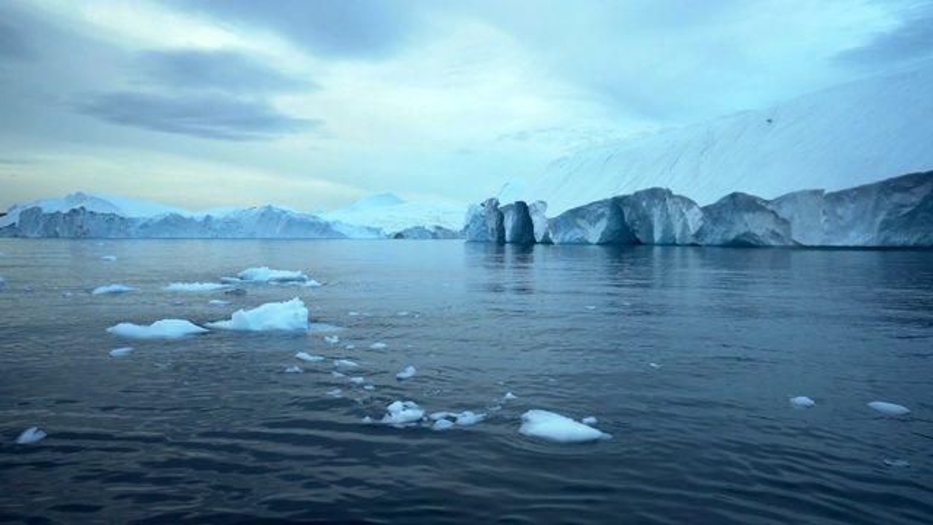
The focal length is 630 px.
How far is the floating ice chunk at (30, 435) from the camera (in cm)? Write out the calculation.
Opposite edges: (15, 442), (45, 431)
Real span ≈ 27.7 cm
Span in the image = √((45 - 15)² + (442 - 431)²) = 32 px
Depth = focal length · real span / span in the image = 630 · 27.7 / 32 = 545.3 cm
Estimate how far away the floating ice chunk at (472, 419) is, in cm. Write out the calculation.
Opposite edges: (456, 418), (484, 418)
Real span ≈ 26.5 cm
Span in the image = 484 - 456 = 28 px
Depth = focal length · real span / span in the image = 630 · 26.5 / 28 = 596.2 cm
